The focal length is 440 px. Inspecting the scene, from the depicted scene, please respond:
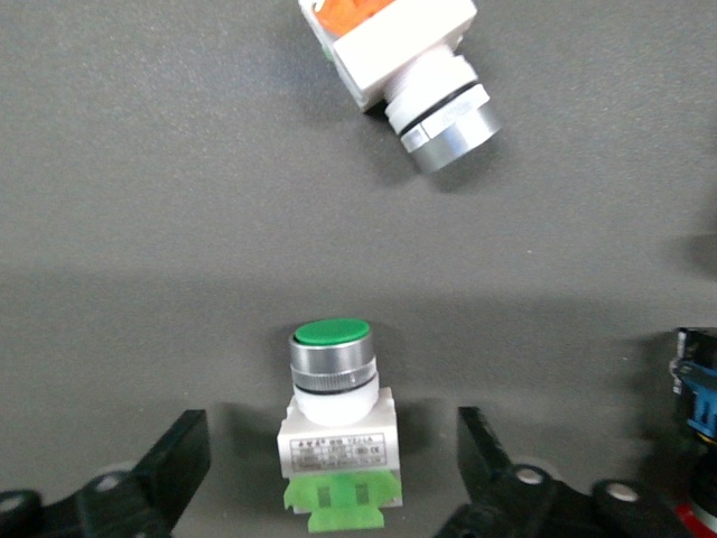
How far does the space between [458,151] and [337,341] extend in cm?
6.5

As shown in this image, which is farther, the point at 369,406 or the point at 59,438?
the point at 59,438

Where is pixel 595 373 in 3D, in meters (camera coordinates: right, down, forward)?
(0.085, 0.036, 0.157)

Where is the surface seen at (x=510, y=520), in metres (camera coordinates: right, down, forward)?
(0.029, 0.048, 0.084)

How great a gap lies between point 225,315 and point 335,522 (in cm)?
7.7

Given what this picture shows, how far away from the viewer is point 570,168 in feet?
0.477

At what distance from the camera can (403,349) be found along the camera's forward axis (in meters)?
0.156

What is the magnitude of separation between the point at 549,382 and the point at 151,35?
7.10 inches

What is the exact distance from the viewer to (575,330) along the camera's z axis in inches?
6.07

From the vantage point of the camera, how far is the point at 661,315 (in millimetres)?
153

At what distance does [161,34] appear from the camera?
13.9cm

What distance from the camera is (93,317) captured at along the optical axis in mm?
154

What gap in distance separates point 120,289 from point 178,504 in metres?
0.074

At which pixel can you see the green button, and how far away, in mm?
(333,430), 133 mm

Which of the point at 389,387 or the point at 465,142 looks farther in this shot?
the point at 389,387

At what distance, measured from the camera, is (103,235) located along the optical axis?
149mm

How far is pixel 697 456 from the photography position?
15.1 cm
